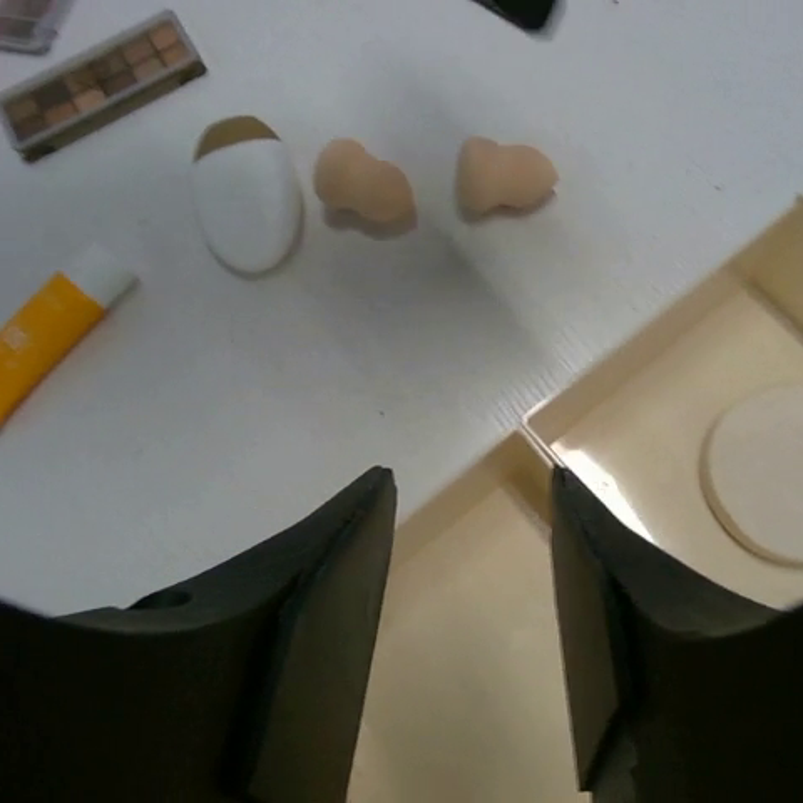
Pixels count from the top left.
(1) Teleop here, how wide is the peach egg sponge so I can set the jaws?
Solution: 33 millimeters.
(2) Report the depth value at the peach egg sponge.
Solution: 354 millimeters.
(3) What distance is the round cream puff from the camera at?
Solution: 310 millimeters.
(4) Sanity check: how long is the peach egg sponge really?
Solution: 56 millimeters.
